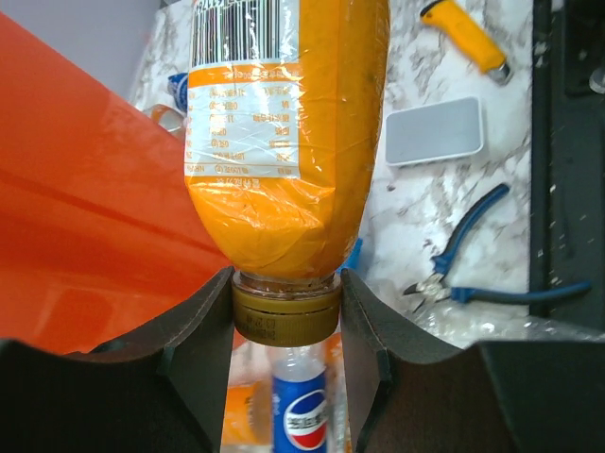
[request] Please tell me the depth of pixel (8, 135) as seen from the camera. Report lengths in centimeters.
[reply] 21.0 centimeters.
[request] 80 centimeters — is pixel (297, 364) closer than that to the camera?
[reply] Yes
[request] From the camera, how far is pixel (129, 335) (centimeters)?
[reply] Looks like 8.3 centimeters.
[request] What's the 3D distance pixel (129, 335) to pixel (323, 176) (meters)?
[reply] Roughly 0.063 meters in a straight line.
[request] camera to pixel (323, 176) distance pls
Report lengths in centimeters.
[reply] Somewhere near 10.4 centimeters.
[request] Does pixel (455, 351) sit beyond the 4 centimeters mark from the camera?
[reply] Yes
